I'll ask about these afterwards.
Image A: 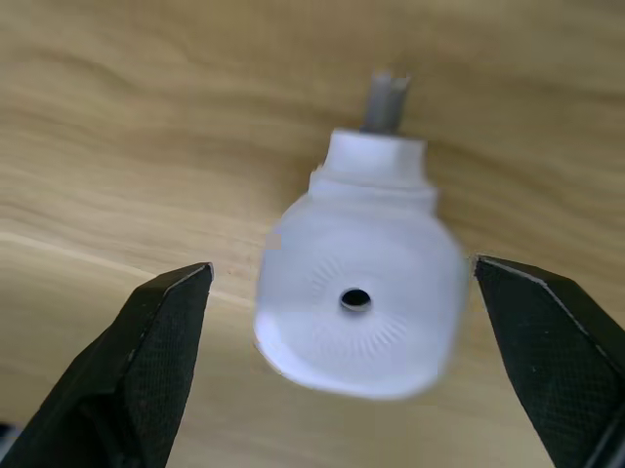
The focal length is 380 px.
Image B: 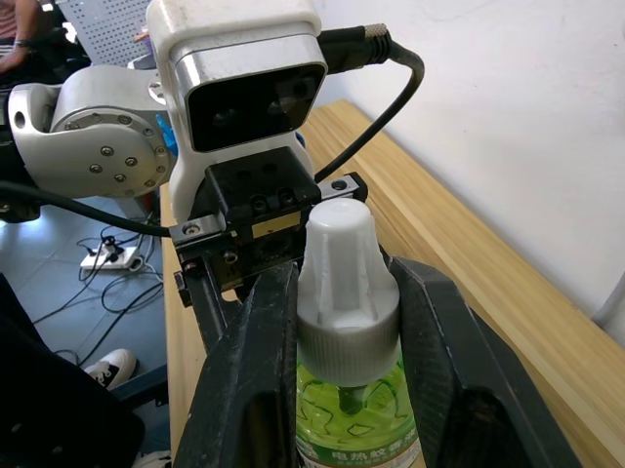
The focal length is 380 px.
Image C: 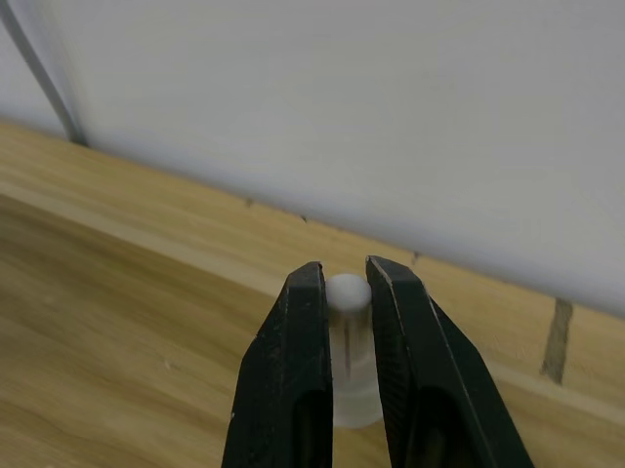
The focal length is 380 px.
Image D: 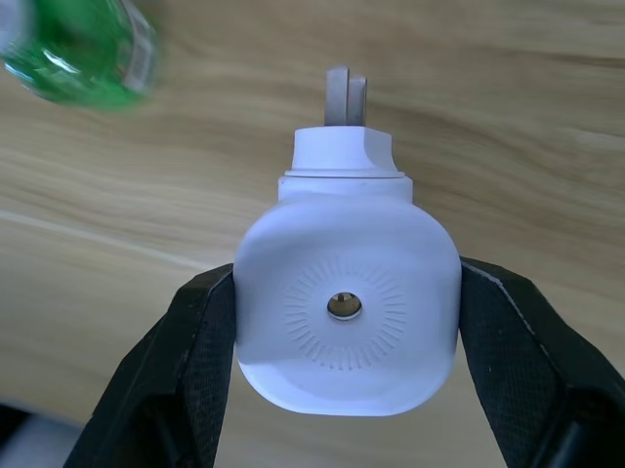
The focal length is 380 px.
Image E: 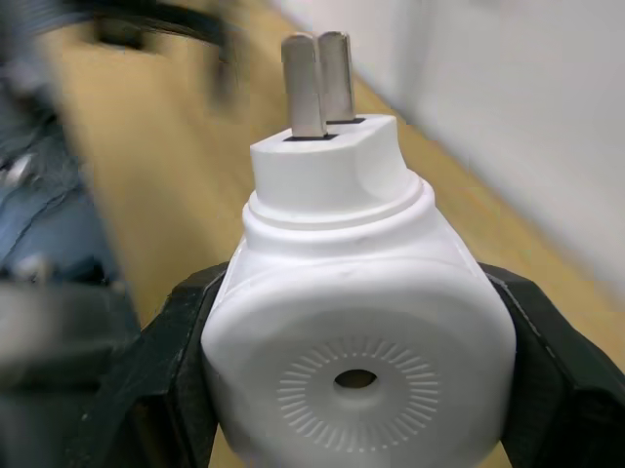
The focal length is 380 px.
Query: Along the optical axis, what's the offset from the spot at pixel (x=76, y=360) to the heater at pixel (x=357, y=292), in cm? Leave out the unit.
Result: -28.5
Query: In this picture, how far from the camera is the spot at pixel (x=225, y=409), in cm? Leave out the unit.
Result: 6.8
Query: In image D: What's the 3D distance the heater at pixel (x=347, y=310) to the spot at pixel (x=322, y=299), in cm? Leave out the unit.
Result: 0.7
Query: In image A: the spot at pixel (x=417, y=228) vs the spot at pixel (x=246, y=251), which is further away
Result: spot at pixel (x=246, y=251)
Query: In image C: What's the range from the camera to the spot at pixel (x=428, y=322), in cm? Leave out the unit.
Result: 6.9
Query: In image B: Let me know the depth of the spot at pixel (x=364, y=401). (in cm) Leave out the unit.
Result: 10.2
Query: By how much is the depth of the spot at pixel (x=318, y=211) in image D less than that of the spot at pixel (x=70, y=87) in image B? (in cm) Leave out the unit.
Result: 9.7
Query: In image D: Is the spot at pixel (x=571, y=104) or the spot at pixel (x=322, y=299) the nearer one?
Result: spot at pixel (x=322, y=299)
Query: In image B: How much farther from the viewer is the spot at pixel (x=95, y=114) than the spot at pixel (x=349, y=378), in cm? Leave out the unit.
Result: 8.6
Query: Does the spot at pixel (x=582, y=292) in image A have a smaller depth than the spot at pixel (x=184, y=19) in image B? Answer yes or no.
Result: yes
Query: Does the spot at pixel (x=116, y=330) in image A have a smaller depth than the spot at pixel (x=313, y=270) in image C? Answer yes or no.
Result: yes
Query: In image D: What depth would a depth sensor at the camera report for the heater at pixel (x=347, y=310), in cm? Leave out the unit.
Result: 9.4
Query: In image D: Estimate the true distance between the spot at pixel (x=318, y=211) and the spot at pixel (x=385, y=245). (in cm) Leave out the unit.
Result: 1.7
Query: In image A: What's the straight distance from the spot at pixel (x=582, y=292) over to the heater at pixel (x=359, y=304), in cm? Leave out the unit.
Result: 4.7
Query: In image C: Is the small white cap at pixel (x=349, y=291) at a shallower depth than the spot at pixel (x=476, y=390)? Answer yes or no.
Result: no
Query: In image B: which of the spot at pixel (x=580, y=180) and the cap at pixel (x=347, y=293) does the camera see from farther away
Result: spot at pixel (x=580, y=180)
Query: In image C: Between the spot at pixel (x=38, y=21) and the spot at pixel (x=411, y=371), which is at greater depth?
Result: spot at pixel (x=38, y=21)
